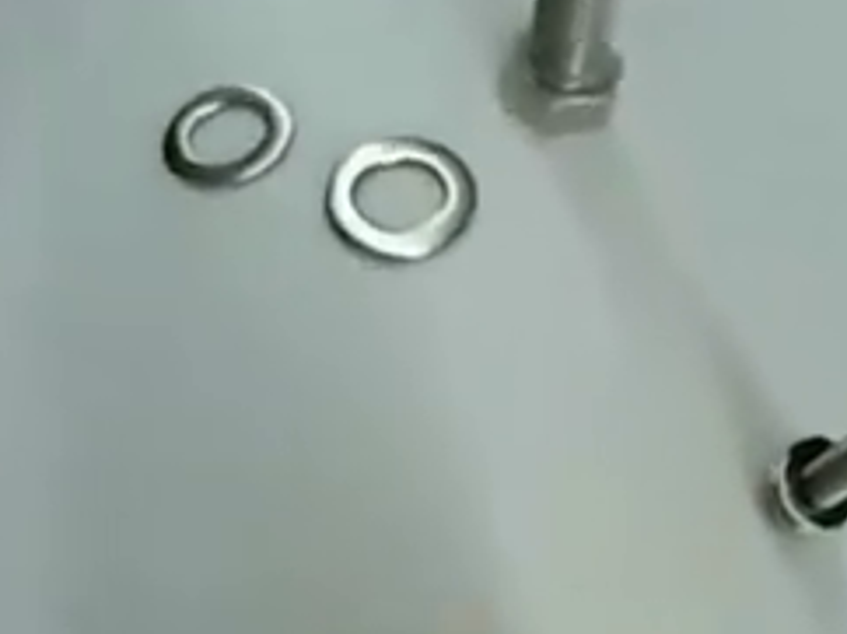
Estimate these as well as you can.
check: width of the small washer near column 418, row 243 < 50 mm? Answer in JSON. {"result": true}
Distance of the small washer near column 418, row 243 from the lens (millimeters)? Answer in JSON. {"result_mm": 171}
